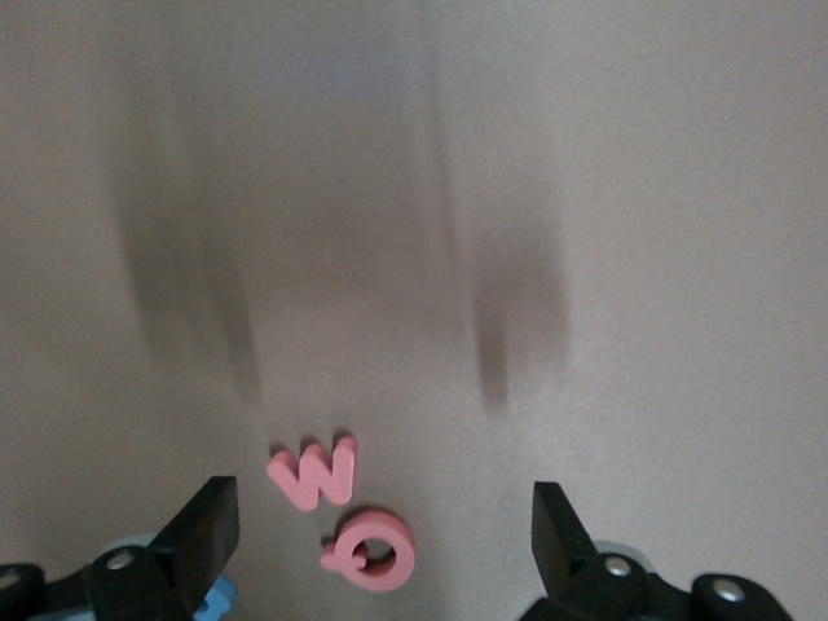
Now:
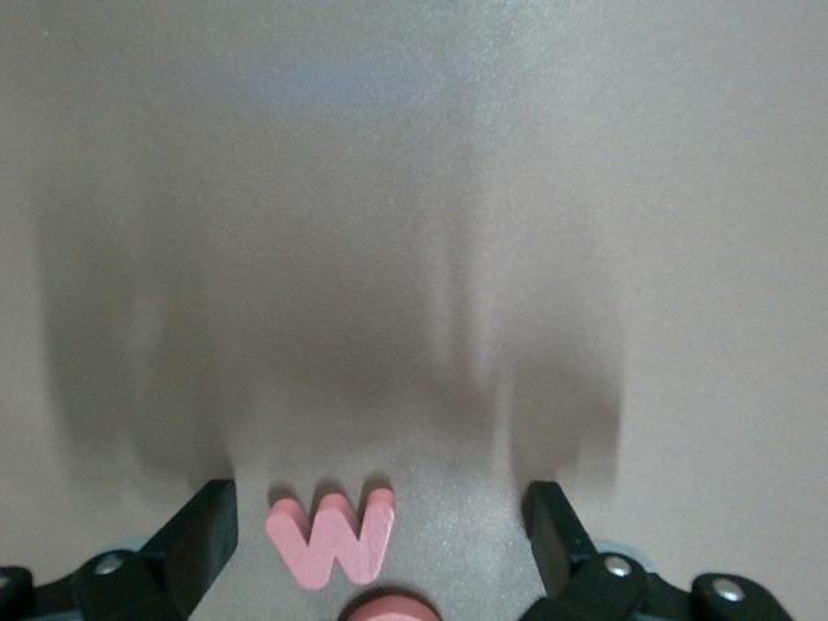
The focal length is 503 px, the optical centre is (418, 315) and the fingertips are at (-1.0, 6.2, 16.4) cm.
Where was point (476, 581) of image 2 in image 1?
[430, 486]
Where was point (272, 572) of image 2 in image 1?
[281, 503]
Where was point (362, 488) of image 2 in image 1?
[333, 438]
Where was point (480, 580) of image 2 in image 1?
[433, 484]
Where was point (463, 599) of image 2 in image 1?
[420, 504]
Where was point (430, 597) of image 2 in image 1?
[394, 508]
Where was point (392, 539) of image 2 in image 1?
[359, 468]
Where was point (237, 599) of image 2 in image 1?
[255, 524]
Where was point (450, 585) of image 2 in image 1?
[410, 494]
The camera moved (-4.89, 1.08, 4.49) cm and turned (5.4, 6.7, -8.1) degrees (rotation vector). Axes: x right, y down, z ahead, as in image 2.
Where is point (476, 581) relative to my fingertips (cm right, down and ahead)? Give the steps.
In image 1: (430, 486)
Lens distortion: small
Without the rotation = (430, 486) rotated by (-5.4, -6.7, 8.1) degrees = (342, 538)
Disparity in x = 342 - 476 = -134 px
Pixels from centre = 342 - 418 = -76 px
Depth = (focal length × move right - pixels from centre × move ahead) / disparity = (503 × (-4.89) - (-76) × 4.49) / (-134) = (-2459.67 - (-341.24)) / (-134) = -2118.43 / (-134) = 15.8 cm
Right of the camera = (x - centre x) × depth / focal length = (476 - 418) × 15.8 / 503 = 1.8 cm
Down from the camera = (y - centre y) × depth / focal length = (581 - 315) × 15.8 / 503 = 8.4 cm
Offset = (right, down, depth) - fingertips = (1.8, 8.4, 15.8) - (-1.0, 6.2, 16.4) = (2.8, 2.2, -0.6) cm
Between the fingers? no
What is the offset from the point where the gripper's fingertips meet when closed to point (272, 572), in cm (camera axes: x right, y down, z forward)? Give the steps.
In image 1: (281, 503)
Lens distortion: small
Without the rotation = (281, 503) rotated by (-5.4, -6.7, 8.1) degrees = (177, 541)
Disparity in x = 177 - 272 = -95 px
Pixels from centre = 177 - 418 = -241 px
Depth = (focal length × move right - pixels from centre × move ahead) / disparity = (503 × (-4.89) - (-241) × 4.49) / (-95) = (-2459.67 - (-1082.09)) / (-95) = -1377.58 / (-95) = 14.5 cm
Right of the camera = (x - centre x) × depth / focal length = (272 - 418) × 14.5 / 503 = -4.2 cm
Down from the camera = (y - centre y) × depth / focal length = (572 - 315) × 14.5 / 503 = 7.4 cm
Offset = (right, down, depth) - fingertips = (-4.2, 7.4, 14.5) - (-1.0, 6.2, 16.4) = (-3.2, 1.2, -1.9) cm
Between the fingers? maybe
